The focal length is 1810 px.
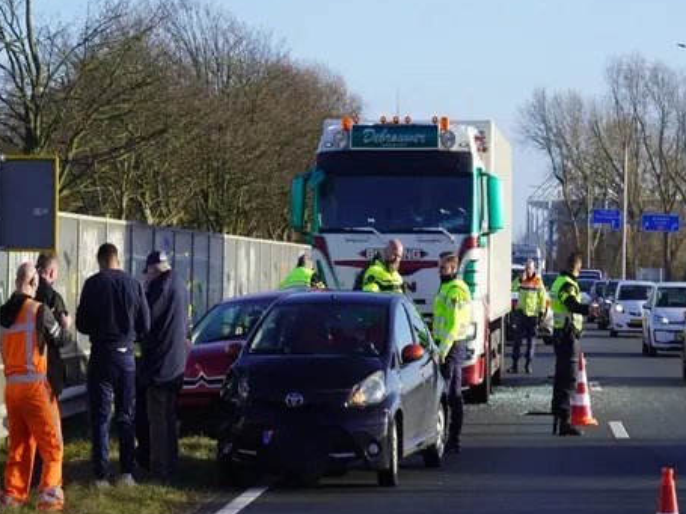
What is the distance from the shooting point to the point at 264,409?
47.6ft

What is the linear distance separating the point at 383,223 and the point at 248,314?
4050 millimetres

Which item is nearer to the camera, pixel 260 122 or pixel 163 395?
pixel 163 395

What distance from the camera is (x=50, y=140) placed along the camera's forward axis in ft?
121

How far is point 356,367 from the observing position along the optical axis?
48.2ft

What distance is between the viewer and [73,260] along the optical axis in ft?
76.7

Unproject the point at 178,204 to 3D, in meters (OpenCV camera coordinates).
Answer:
(-4.39, -1.41, 48.32)

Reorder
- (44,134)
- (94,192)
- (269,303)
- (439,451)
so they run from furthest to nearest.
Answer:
1. (94,192)
2. (44,134)
3. (269,303)
4. (439,451)

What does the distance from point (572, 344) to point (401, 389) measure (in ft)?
16.0

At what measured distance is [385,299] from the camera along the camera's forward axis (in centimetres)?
1570

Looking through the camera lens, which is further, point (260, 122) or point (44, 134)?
point (260, 122)

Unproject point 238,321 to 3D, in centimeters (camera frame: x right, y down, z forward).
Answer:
(-110, 68, 1910)

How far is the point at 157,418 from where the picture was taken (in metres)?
15.1

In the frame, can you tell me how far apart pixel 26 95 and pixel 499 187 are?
1559 centimetres

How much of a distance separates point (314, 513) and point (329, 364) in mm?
1870

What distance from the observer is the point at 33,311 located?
12745 millimetres

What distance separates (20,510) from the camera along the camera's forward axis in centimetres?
1243

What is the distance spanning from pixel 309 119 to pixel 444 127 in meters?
45.9

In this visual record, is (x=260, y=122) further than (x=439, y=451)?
Yes

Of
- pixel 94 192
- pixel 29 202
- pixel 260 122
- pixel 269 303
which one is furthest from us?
pixel 260 122

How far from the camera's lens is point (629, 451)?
705 inches

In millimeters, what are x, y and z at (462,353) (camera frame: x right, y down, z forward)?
(1191, 965, 18195)

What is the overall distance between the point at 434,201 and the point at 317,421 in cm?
874
